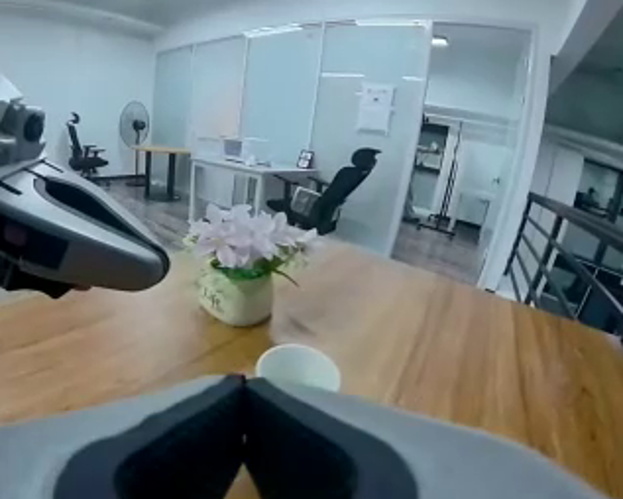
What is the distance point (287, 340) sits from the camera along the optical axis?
0.450 m

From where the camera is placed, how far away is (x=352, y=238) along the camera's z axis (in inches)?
131.05

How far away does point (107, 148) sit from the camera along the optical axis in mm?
3996

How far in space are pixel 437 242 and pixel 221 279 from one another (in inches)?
165.79

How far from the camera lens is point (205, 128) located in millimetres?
3980

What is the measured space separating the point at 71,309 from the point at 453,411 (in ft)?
1.916

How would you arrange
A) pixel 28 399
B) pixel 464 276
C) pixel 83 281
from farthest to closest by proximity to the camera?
pixel 464 276, pixel 28 399, pixel 83 281

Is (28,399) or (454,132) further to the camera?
(454,132)

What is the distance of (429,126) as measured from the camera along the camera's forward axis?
451.5cm

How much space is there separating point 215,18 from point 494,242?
14.833ft

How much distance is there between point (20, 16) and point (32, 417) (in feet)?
17.632

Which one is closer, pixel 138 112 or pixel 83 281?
pixel 83 281

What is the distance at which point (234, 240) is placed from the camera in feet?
1.226

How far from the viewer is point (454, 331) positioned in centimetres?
55.6

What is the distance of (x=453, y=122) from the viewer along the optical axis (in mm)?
4296

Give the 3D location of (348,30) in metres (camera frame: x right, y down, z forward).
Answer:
(0.502, -2.328, 2.785)

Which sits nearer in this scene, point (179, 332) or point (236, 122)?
point (179, 332)

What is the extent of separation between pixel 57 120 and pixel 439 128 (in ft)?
19.433

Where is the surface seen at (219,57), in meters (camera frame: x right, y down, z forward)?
(-1.211, -2.747, 3.594)

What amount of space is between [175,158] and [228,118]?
106.5cm

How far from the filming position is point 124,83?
3.903m

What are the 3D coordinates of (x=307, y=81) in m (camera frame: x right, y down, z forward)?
(0.018, -1.917, 3.136)

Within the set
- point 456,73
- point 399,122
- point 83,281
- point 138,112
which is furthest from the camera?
point 138,112
